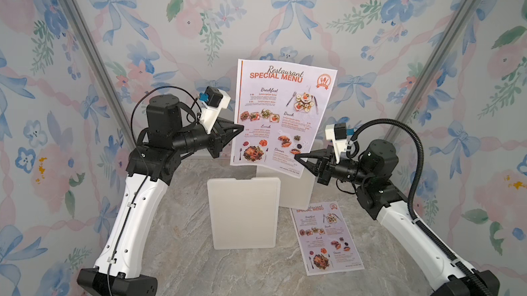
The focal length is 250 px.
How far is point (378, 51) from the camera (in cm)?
88.1
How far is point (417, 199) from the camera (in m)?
0.994
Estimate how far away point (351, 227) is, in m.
0.993
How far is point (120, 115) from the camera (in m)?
1.040
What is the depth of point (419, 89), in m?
0.947
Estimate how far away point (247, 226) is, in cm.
87.1
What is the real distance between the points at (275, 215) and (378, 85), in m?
0.659
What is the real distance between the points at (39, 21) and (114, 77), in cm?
29.3
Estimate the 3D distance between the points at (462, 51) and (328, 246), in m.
0.777
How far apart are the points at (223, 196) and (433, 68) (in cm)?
87.1
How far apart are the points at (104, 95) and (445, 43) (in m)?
1.218
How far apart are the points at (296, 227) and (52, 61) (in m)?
0.954
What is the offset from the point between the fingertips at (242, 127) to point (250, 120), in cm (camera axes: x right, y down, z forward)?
2.1, -1.5, -1.0
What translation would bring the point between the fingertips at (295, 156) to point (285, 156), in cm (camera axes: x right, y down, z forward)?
-2.5, -0.2, 1.4
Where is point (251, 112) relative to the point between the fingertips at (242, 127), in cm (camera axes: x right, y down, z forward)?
2.3, -3.0, -2.4
